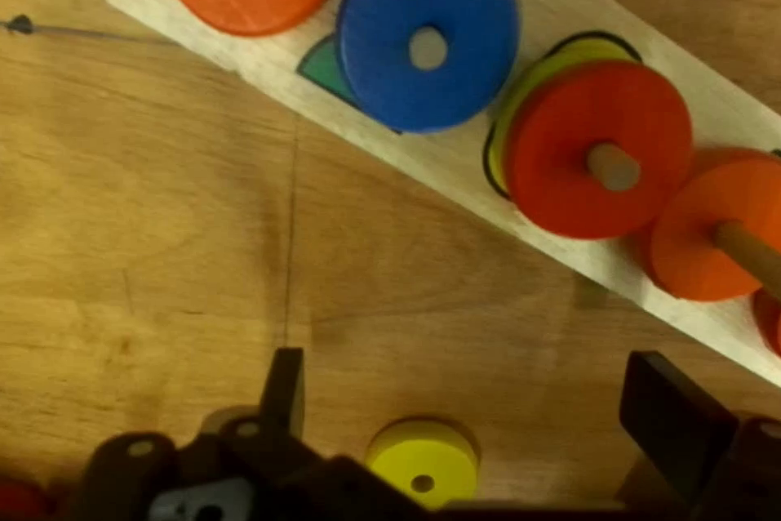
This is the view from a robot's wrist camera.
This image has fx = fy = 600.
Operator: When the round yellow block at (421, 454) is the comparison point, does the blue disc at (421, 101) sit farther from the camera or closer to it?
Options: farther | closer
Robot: closer
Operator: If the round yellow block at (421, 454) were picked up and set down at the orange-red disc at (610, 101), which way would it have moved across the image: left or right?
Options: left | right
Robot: right
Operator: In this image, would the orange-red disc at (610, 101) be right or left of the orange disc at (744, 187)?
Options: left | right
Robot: left
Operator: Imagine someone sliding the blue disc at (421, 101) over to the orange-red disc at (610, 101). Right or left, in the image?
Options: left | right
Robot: right
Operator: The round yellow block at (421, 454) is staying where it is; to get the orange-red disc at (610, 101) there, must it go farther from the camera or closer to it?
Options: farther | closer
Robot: farther
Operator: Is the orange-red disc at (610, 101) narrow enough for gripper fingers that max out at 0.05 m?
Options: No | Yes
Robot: Yes
